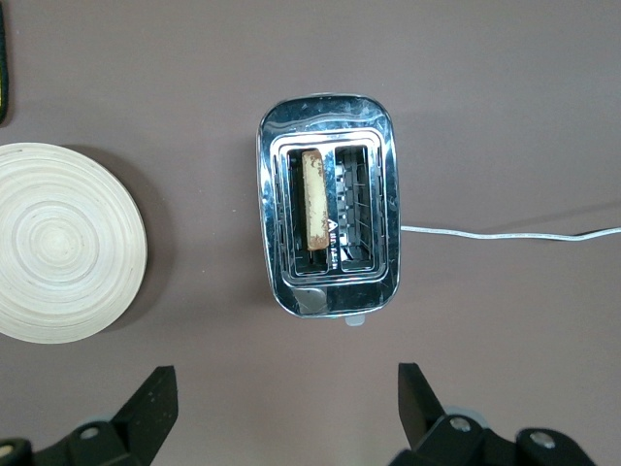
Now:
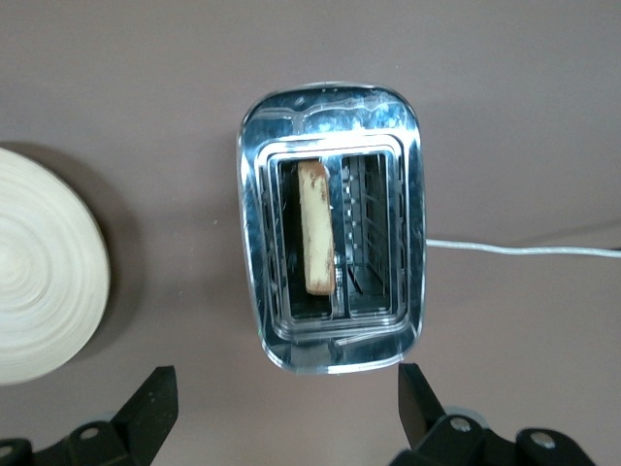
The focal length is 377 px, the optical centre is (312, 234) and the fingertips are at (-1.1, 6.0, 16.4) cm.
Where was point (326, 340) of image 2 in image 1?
[323, 288]
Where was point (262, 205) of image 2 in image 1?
[275, 184]
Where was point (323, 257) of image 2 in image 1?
[320, 217]
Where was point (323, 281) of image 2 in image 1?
[320, 236]
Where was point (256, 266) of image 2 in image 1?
[269, 229]
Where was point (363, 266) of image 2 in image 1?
[356, 245]
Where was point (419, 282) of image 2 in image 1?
[396, 244]
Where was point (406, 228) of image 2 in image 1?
[384, 202]
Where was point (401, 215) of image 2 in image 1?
[380, 192]
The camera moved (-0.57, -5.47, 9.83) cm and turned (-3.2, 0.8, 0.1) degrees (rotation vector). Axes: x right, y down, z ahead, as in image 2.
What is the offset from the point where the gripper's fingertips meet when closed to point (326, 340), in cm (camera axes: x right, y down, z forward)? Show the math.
Same point in image 1: (323, 288)
Lens distortion: small
Corrected for the turn = (323, 288) rotated by (3.2, -0.8, -0.1) degrees = (318, 267)
Parallax in y = 267 - 340 = -73 px
Pixels from centre = 267 - 234 = 33 px
Depth = (focal length × move down - pixels from centre × move ahead) / parallax = (377 × (-5.47) - 33 × 9.83) / (-73) = (-2062.19 - 324.39) / (-73) = -2386.58 / (-73) = 32.7 cm
Right of the camera = (x - centre x) × depth / focal length = (326 - 312) × 32.7 / 377 = 1.2 cm
Down from the camera = (y - centre y) × depth / focal length = (340 - 234) × 32.7 / 377 = 9.2 cm
From the fingertips = (right, down, depth) - fingertips = (1.2, 9.2, 32.7) - (-1.1, 6.0, 16.4) = (2.3, 3.2, 16.3) cm
Between the fingers? no
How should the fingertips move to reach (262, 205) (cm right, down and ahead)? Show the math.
Same point in image 1: (275, 184)
Lens distortion: small
Corrected for the turn = (275, 184) rotated by (3.2, -0.8, -0.1) degrees = (269, 162)
Parallax in y = 162 - 205 = -43 px
Pixels from centre = 162 - 234 = -72 px
Depth = (focal length × move down - pixels from centre × move ahead) / parallax = (377 × (-5.47) - (-72) × 9.83) / (-43) = (-2062.19 - (-707.76)) / (-43) = -1354.43 / (-43) = 31.5 cm
Right of the camera = (x - centre x) × depth / focal length = (262 - 312) × 31.5 / 377 = -4.2 cm
Down from the camera = (y - centre y) × depth / focal length = (205 - 234) × 31.5 / 377 = -2.4 cm
From the fingertips = (right, down, depth) - fingertips = (-4.2, -2.4, 31.5) - (-1.1, 6.0, 16.4) = (-3.1, -8.4, 15.1) cm
Between the fingers? no
